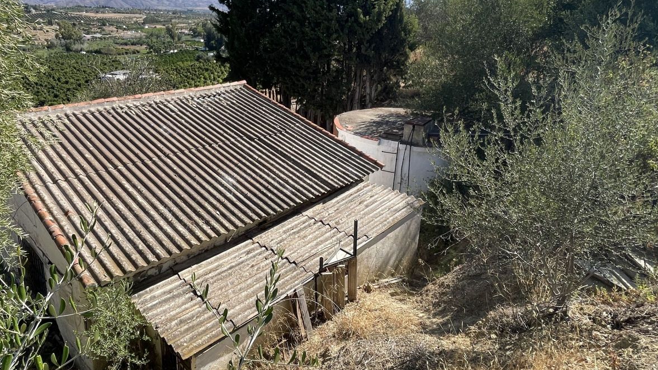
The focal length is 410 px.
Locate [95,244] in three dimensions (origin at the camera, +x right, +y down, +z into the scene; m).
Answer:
(-3.62, 0.90, 6.04)

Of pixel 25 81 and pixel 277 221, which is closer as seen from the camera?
pixel 25 81

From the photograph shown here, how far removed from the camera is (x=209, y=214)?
23.9 feet

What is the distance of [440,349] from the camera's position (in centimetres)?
616

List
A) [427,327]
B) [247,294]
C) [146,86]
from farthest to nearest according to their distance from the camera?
[146,86] → [427,327] → [247,294]

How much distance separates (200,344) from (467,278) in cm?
601

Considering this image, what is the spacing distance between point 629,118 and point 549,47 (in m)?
10.7

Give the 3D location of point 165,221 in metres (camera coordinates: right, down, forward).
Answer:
(-2.85, 0.61, 6.84)

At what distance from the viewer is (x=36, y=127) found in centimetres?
743

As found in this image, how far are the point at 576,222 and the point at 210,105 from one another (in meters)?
8.75

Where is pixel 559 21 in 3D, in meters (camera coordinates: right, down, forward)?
(8.05, -5.87, 14.87)

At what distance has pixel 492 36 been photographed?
14.0 metres

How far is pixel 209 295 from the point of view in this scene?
6.27 metres

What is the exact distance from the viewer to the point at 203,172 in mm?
8239

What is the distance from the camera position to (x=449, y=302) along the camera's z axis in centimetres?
855

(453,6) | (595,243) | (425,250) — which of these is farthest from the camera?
(453,6)

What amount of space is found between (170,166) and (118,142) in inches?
53.4

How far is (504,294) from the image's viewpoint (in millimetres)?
7394

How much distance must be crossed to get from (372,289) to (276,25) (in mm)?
12736

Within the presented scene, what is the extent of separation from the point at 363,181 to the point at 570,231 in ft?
17.7

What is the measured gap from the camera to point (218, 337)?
5.63 meters

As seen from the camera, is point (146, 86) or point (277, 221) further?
point (146, 86)
